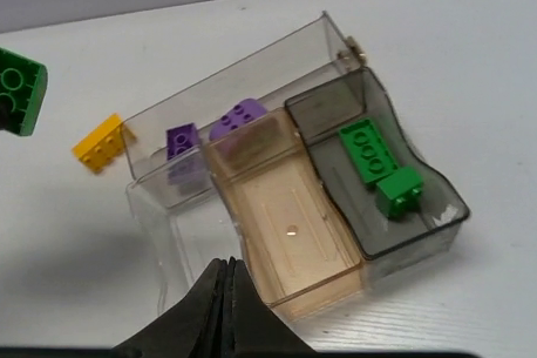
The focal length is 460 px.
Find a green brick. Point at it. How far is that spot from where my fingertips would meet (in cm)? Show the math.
Where the fingertips would meet: pixel (228, 271), depth ≈ 14.9 cm
Green brick: pixel (368, 152), depth ≈ 41.6 cm
Ahead = object depth - fingertip depth = 41.6 - 14.9 = 26.7 cm
Right of the fingertips ≈ 11.6 cm
Down from the fingertips ≈ -7.9 cm
Total distance = √(ahead² + right² + down²) = √(26.7² + 11.6² + (-7.9)²) = 30.2 cm
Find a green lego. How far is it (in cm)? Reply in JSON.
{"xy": [14, 81], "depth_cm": 29.3}
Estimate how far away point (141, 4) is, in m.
0.601
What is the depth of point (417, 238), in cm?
31.3
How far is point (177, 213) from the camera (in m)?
0.461
